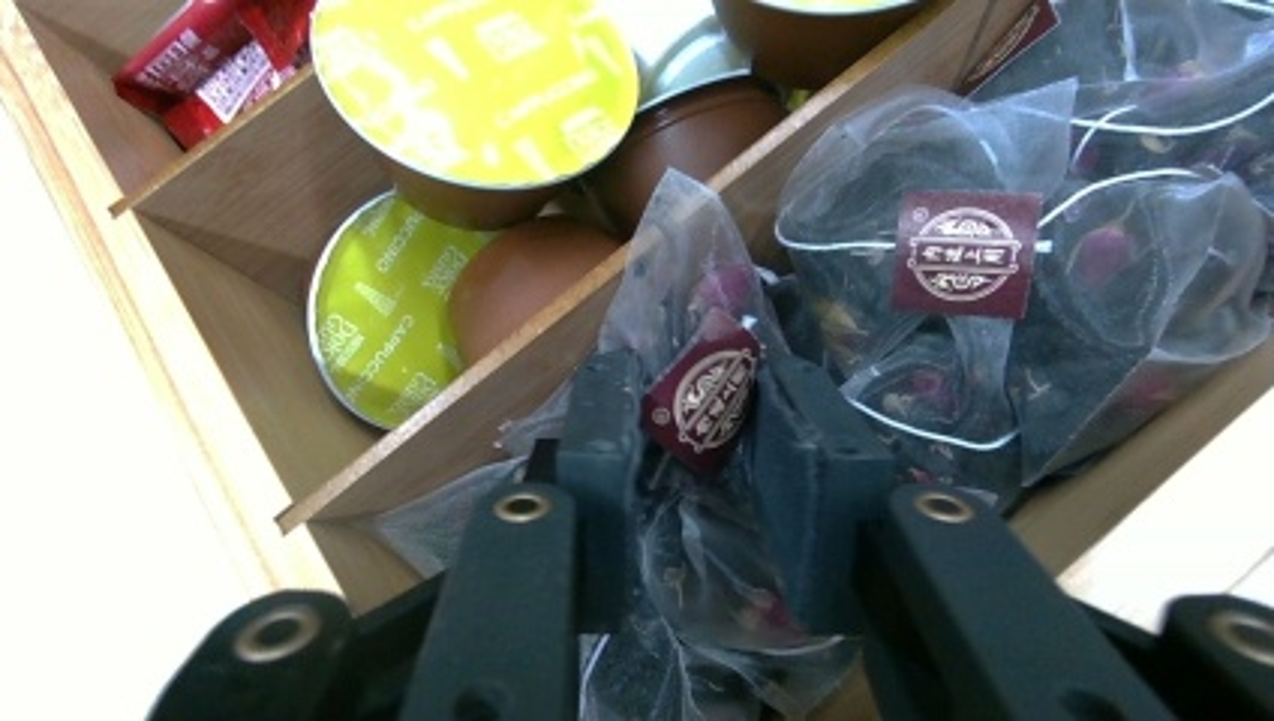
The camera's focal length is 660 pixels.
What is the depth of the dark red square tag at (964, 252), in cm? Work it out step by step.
Physical size ≈ 1.9 cm
Edge pixels: (960, 312), (969, 193)
Size in the image = √((969 − 960)² + (312 − 193)²) = 119 px
Distance from the camera = focal length × physical size / size in the image = 660 × 1.9 / 119 = 10.5 cm
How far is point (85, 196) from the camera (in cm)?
11.7
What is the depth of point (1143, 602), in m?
0.074
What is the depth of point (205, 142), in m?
0.118
